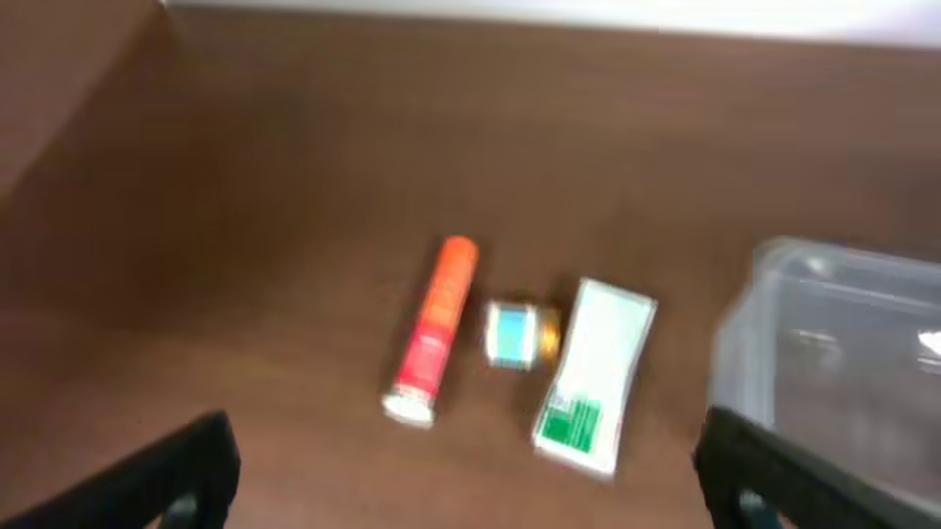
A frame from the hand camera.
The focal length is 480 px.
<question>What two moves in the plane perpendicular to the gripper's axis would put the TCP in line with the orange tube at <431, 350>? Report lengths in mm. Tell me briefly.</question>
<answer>Go 28 mm to the left and 129 mm down.</answer>
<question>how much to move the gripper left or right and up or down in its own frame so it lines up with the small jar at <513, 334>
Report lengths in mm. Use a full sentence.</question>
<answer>It's 29 mm to the right and 113 mm down in the gripper's frame.</answer>
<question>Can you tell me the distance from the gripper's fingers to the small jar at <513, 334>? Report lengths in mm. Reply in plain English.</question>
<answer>Straight-line range from the fingertips to the small jar at <513, 334>: 232 mm.</answer>
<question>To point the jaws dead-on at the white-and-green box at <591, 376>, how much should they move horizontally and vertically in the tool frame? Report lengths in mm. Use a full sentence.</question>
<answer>The gripper should go 79 mm to the right and 133 mm down.</answer>
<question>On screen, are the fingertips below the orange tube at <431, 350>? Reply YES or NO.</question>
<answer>YES.</answer>
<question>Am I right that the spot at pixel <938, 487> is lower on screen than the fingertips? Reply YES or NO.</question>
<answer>YES.</answer>
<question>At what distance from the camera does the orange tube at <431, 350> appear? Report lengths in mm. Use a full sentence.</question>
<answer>The orange tube at <431, 350> lies at roughly 335 mm from the camera.</answer>
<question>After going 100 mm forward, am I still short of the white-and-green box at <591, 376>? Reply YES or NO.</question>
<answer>YES</answer>
